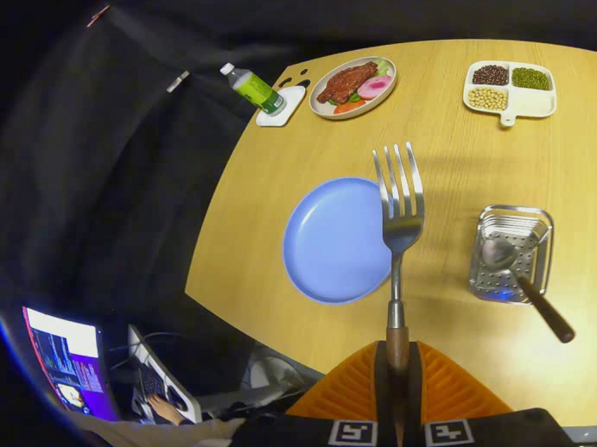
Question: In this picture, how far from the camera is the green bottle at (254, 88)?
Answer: about 23.4 inches

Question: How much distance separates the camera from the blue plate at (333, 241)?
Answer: about 16.9 inches

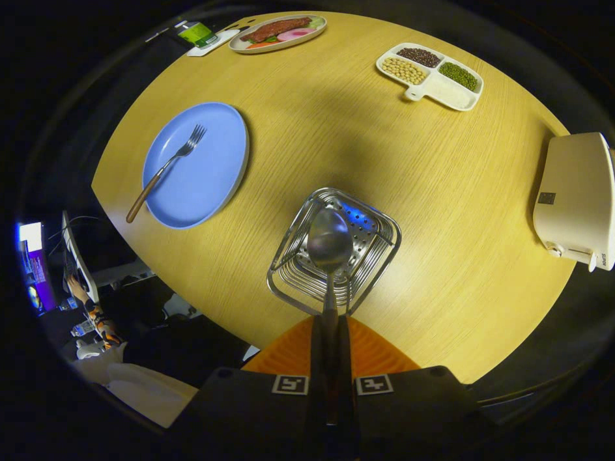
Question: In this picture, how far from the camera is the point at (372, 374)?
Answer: about 2.6 inches

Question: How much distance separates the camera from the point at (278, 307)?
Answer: about 10.7 inches

